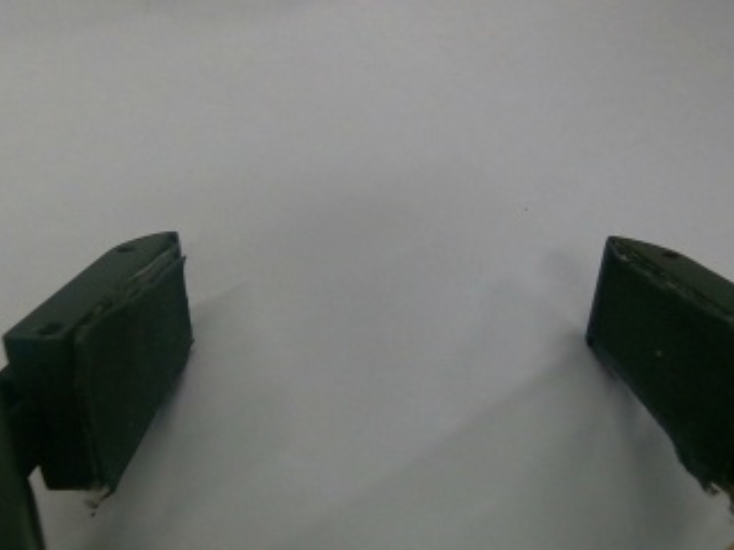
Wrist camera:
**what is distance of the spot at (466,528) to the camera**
The depth is 8.6 centimeters.

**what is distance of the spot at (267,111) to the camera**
The depth is 14.3 centimeters.

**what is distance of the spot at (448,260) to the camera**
The depth is 11.6 centimeters.

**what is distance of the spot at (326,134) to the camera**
The depth is 13.8 centimeters.

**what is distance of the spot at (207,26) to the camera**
The depth is 16.5 centimeters.

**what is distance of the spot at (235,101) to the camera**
The depth is 14.4 centimeters.

